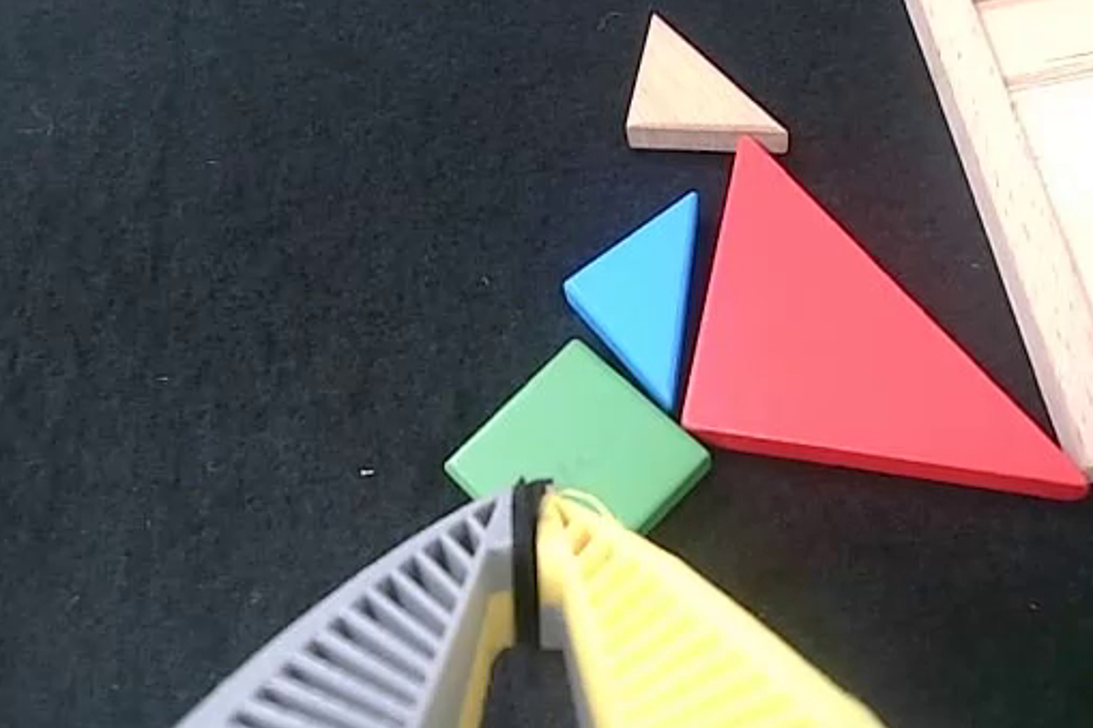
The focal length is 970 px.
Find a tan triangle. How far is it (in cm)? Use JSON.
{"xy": [694, 97], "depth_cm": 20.1}
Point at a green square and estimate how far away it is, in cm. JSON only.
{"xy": [580, 441], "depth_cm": 17.0}
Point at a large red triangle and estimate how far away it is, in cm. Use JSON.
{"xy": [832, 359], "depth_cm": 16.8}
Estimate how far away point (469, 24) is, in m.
0.229
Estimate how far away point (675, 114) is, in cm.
19.9
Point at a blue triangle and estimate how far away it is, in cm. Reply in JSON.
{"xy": [645, 290], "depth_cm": 17.9}
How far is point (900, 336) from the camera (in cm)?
16.7
